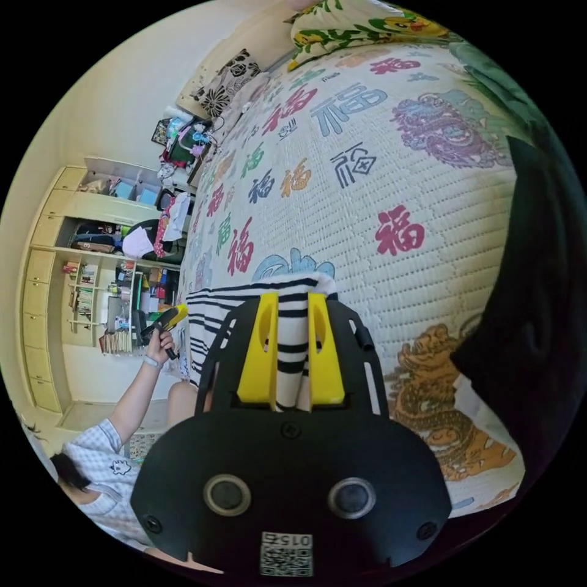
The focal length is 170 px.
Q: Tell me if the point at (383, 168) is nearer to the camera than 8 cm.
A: no
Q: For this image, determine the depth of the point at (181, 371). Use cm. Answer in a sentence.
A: From the viewpoint of this photo, the point at (181, 371) is 68.3 cm away.
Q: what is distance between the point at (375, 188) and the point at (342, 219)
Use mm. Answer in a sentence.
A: The distance separating the point at (375, 188) and the point at (342, 219) is roughly 58 mm.
